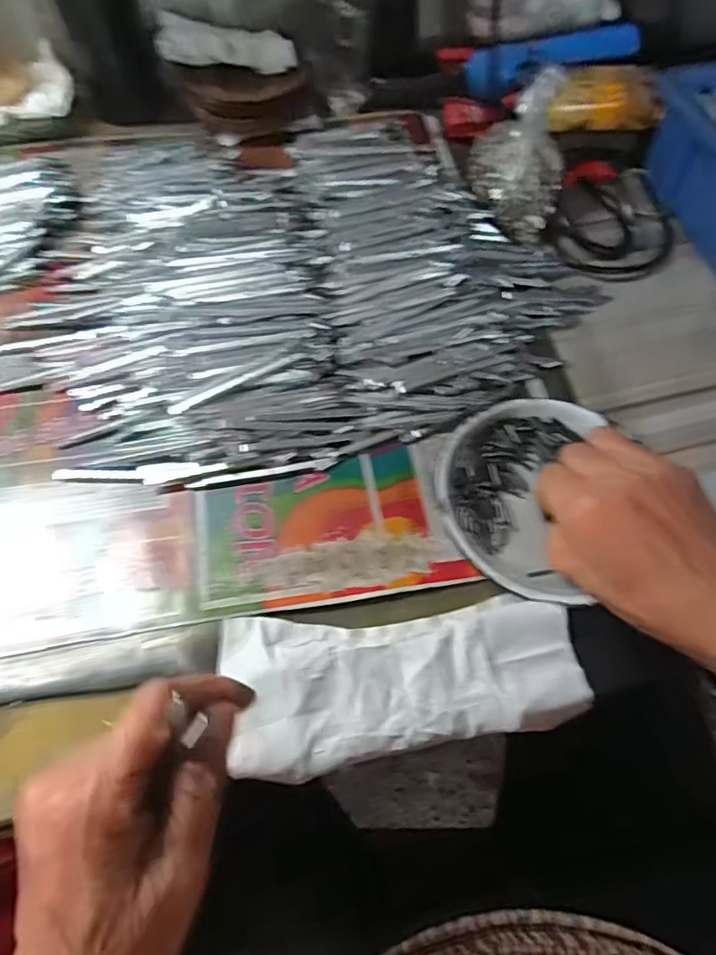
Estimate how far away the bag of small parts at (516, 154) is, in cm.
44.7
